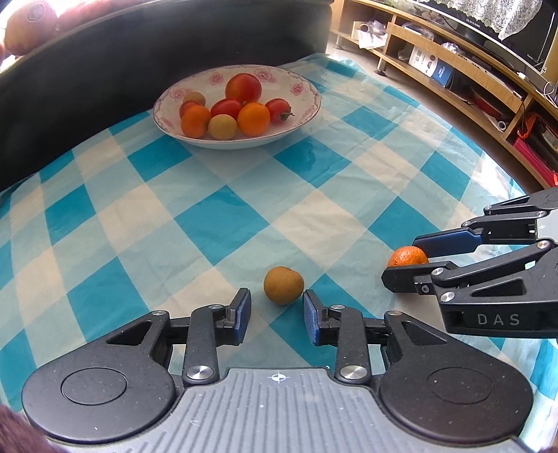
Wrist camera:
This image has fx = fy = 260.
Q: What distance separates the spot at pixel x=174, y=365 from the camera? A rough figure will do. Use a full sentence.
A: The distance from the camera to the spot at pixel x=174, y=365 is 5 in.
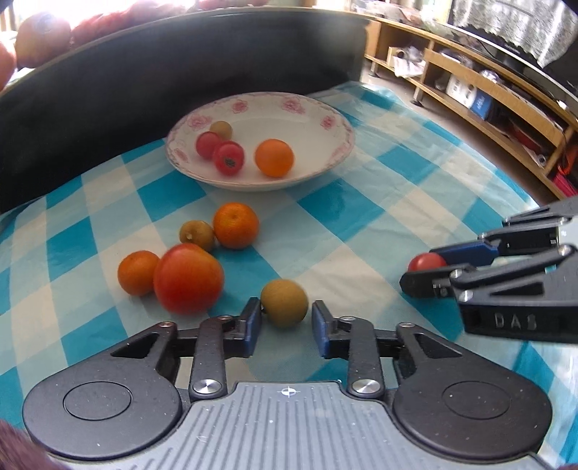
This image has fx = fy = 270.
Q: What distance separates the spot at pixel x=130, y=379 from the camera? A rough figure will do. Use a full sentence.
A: The distance from the camera to the spot at pixel x=130, y=379 is 2 in.
